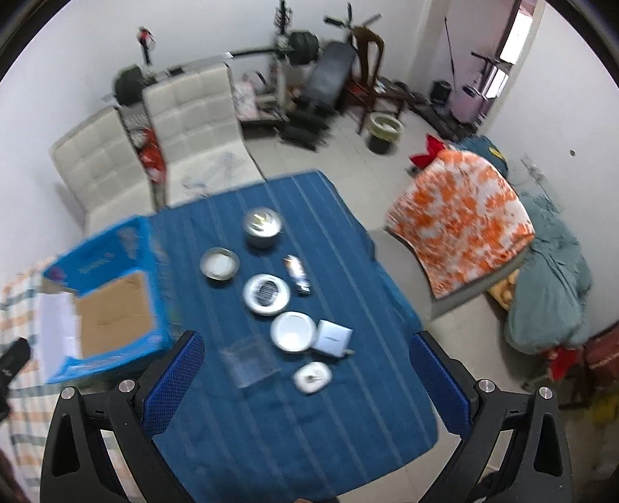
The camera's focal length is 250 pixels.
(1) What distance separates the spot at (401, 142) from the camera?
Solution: 170.5 centimeters
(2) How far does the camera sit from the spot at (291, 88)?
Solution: 164.2 centimeters
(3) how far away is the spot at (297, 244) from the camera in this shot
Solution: 47.9 centimeters
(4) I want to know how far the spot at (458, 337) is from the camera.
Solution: 100.6 centimeters
